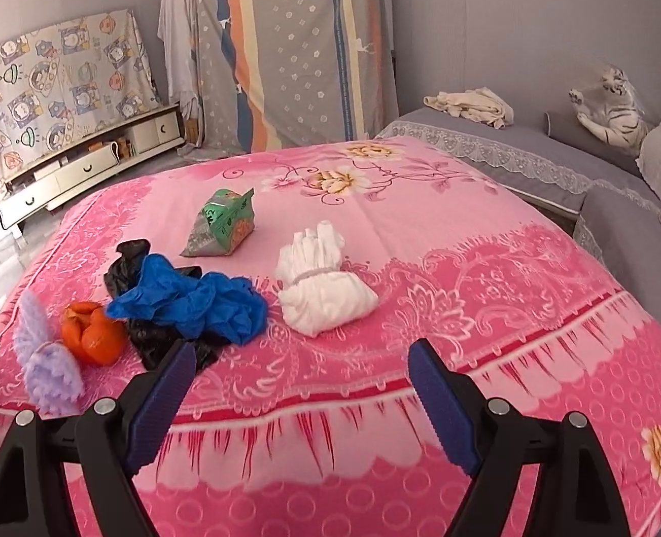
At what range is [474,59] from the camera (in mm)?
1577

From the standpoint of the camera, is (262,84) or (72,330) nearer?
(72,330)

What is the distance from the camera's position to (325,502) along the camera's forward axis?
124 mm

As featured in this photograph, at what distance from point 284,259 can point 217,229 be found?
0.242 feet

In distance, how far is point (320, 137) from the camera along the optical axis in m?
1.959

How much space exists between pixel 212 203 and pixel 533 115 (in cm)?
219.1

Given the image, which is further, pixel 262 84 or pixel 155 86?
pixel 155 86

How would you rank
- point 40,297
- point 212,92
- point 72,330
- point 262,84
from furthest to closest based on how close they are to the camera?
point 212,92
point 262,84
point 40,297
point 72,330

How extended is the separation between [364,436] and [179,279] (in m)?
0.162

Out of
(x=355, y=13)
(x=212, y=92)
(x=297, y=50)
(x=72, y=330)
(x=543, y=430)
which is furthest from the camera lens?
(x=212, y=92)

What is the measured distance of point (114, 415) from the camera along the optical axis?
0.196ft

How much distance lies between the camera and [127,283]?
20.2 cm

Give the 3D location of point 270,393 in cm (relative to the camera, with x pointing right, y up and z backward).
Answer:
(-3.6, -7.8, -18.1)

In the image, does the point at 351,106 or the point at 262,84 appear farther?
the point at 262,84

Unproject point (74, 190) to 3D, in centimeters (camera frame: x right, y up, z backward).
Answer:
(-201.5, 60.6, -179.6)

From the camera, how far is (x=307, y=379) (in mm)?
189

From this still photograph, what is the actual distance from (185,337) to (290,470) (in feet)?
0.378

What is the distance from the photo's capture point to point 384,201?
0.369 m

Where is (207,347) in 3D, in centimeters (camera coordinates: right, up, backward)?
(-8.4, -5.5, -19.8)

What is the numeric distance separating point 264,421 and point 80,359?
0.146m

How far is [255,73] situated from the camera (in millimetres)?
1891

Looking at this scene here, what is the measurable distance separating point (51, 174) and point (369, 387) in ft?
8.788

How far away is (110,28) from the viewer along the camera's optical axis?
5.093 feet
